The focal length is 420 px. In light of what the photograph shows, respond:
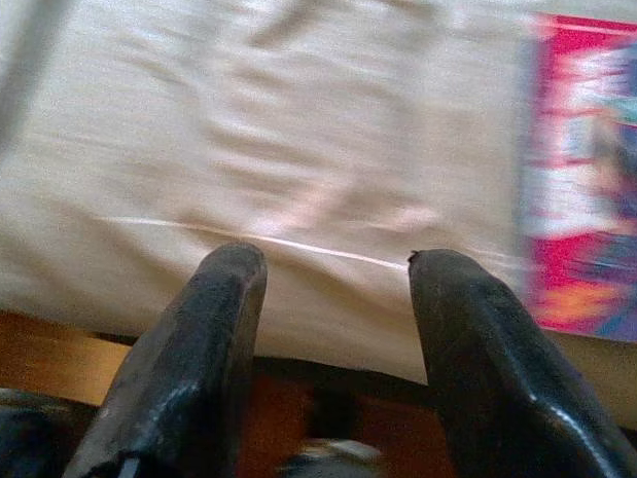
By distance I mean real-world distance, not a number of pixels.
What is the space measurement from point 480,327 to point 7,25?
14.47 inches

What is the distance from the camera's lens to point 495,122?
26.5cm

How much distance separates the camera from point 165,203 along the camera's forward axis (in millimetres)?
261

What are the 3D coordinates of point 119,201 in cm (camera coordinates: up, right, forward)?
(2.4, -12.9, 26.0)

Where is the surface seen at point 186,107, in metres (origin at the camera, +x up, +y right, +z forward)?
(0.089, -0.090, 0.273)

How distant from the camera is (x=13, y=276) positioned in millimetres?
272

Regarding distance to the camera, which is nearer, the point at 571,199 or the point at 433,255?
the point at 433,255

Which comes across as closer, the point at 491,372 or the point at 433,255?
the point at 491,372

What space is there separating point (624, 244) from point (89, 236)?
331mm

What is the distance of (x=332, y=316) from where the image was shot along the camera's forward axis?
10.42 inches

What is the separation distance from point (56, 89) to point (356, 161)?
0.211m

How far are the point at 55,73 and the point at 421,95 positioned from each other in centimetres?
25.2

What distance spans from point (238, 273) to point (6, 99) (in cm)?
29.6

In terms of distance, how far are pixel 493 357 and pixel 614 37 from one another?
1.028ft

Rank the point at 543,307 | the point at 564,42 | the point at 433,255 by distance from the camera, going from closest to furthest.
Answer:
the point at 433,255 < the point at 543,307 < the point at 564,42

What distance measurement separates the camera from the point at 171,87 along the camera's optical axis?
0.276 meters

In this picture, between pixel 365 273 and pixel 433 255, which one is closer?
pixel 433 255

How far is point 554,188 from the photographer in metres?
0.253

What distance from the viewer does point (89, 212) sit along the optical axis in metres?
0.259

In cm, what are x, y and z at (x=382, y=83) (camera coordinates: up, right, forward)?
(10.6, 4.3, 27.7)

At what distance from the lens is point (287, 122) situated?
0.891 feet

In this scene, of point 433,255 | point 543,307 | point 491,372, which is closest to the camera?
point 491,372

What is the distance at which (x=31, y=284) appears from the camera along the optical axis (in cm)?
27.4
